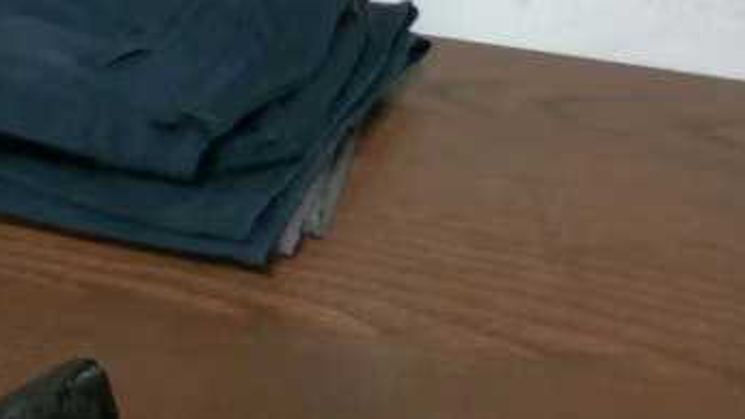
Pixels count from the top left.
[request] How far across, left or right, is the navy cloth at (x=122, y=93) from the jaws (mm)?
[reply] Left 164 mm
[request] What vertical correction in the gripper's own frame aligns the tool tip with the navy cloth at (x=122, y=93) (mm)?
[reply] Down 60 mm
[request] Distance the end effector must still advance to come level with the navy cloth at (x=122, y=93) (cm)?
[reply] 26.0 cm
